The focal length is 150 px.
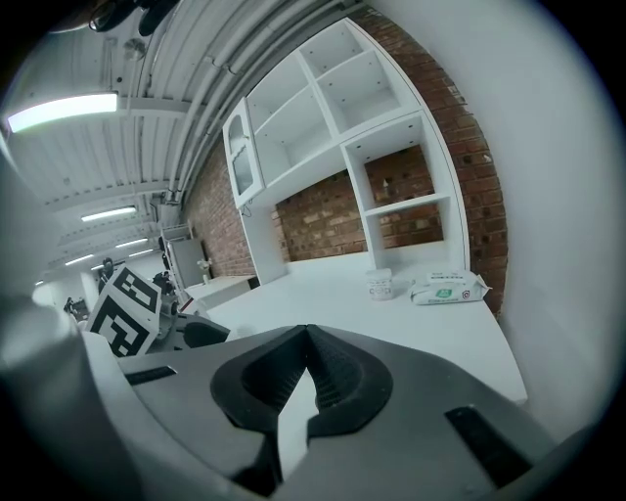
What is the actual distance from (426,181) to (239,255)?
172.1 centimetres

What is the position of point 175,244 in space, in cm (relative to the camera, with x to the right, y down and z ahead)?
(-217.1, -11.9, 186.4)

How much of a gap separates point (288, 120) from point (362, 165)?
0.44m

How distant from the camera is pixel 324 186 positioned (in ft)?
2.65

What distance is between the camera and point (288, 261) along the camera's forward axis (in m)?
1.12

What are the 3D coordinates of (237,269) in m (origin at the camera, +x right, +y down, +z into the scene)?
(-0.899, 0.218, 1.667)

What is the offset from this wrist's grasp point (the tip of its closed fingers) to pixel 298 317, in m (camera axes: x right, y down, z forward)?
(-0.031, 0.144, 0.311)

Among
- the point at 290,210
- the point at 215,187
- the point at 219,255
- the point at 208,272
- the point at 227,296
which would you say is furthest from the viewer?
the point at 208,272

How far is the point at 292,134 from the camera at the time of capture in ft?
2.31

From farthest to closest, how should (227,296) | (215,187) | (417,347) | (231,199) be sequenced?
(215,187) → (231,199) → (227,296) → (417,347)

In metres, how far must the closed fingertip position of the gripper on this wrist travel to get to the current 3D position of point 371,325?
0.26

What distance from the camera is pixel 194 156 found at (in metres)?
1.45

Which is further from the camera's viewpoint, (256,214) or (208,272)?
(208,272)

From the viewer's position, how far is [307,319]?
1.293 ft

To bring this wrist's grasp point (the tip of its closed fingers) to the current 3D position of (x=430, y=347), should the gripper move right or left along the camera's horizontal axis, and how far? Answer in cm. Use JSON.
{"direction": "right", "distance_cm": 20.7}

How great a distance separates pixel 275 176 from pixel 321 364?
0.82m

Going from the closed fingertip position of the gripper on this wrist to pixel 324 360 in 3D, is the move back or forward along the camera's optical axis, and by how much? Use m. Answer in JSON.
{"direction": "back", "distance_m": 0.026}

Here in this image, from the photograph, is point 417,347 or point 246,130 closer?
point 417,347

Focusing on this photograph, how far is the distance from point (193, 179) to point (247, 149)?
2.33 meters

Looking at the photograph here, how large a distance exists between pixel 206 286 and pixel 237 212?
2.977 feet

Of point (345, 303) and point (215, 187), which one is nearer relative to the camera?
point (345, 303)

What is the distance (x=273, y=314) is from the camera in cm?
47.3

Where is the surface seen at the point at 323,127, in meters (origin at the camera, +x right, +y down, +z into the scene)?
(0.062, -0.657, 0.646)

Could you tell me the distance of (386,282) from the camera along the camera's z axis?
1.199 feet

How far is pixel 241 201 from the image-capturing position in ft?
2.56

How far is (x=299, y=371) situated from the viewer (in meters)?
0.09

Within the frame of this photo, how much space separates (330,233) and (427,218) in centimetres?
51.9
